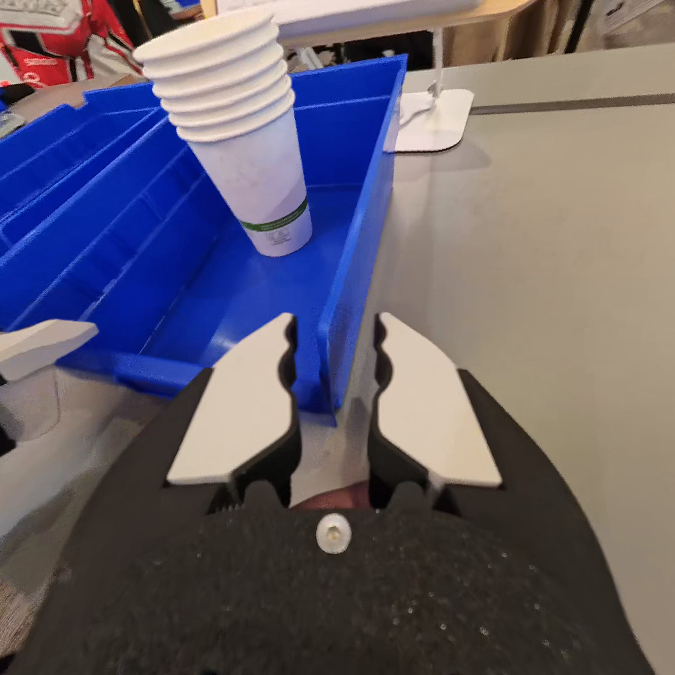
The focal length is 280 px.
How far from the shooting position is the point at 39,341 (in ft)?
0.499

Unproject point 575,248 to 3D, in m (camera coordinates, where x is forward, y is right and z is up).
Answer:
(0.223, 0.188, 0.070)

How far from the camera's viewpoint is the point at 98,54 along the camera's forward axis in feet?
2.984

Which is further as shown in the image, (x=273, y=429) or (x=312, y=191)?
(x=312, y=191)

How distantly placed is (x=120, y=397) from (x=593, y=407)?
32.4cm

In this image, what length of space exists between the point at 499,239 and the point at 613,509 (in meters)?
0.198

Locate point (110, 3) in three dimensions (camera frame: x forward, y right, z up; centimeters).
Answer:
(95.7, -76.8, 112.9)

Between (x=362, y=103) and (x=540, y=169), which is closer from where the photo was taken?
(x=362, y=103)

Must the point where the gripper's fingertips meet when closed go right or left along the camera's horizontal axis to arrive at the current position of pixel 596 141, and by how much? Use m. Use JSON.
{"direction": "right", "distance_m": 0.267}

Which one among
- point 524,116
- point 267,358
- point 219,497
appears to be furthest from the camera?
point 524,116

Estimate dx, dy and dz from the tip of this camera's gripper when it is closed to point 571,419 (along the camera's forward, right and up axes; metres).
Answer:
(0.016, 0.132, -0.056)

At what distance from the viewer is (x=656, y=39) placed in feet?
6.326

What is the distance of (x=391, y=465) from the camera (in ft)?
0.231

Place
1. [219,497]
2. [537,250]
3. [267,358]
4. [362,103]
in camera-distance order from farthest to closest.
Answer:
[362,103] → [537,250] → [267,358] → [219,497]

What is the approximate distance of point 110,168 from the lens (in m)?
0.215

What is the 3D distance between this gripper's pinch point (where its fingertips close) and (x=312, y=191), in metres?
0.253

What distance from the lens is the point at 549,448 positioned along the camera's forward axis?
0.504 ft

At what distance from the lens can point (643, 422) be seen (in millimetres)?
152

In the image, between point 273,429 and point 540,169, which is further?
point 540,169

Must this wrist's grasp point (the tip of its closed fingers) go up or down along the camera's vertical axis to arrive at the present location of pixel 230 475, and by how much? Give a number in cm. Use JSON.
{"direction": "down", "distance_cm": 4.0}

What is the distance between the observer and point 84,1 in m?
0.848

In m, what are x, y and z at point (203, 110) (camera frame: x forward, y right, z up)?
(0.173, -0.082, 0.138)

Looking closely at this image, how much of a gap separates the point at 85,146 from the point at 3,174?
10.5cm

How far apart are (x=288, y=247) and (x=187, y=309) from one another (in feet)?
0.365

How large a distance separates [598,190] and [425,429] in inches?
12.54

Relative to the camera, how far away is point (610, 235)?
0.734 ft

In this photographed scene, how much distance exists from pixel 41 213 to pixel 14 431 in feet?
0.539
